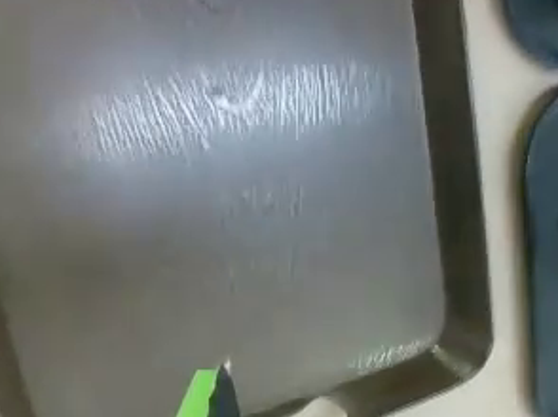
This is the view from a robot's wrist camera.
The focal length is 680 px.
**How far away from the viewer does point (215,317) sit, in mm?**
approx. 362 mm

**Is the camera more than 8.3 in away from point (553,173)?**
yes

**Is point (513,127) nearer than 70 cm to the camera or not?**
yes

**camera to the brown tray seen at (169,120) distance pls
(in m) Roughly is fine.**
approx. 0.34 m

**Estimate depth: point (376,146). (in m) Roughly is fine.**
approx. 0.38 m

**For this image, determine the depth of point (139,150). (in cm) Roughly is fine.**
approx. 33 cm

